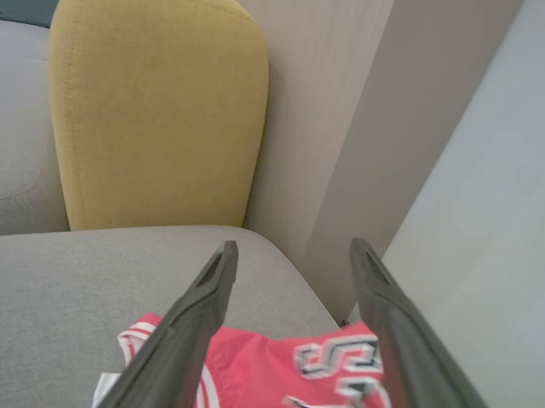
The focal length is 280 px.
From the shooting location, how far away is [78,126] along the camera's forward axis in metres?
0.39

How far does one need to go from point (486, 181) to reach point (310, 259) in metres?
0.32

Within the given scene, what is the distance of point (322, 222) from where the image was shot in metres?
0.45

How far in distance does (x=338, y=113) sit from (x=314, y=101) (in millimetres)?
53

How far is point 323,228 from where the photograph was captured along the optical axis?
0.46m

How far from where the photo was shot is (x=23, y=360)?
0.20m

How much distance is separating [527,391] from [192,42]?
732 mm

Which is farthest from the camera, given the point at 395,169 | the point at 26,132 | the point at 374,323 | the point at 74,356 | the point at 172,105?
the point at 26,132

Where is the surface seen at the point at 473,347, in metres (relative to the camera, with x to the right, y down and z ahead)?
(0.365, 0.261, 0.460)

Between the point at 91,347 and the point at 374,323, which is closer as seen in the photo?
the point at 374,323

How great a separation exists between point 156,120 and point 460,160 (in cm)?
50.0

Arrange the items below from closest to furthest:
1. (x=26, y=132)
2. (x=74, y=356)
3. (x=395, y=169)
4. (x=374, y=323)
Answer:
(x=374, y=323) → (x=74, y=356) → (x=395, y=169) → (x=26, y=132)

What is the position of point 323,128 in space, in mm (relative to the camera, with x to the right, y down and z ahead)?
(73, -108, 406)

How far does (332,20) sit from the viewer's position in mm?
380

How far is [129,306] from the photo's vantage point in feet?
0.88

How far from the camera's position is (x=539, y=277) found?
380 millimetres

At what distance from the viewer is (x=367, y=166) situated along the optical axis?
16.78 inches

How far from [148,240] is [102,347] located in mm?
168

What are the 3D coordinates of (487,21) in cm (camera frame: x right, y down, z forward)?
(30.3, -26.0, 38.4)

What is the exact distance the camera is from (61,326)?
0.23 meters

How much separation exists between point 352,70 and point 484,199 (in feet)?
1.02

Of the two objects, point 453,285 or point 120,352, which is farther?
point 453,285

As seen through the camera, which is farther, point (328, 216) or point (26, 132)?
point (26, 132)
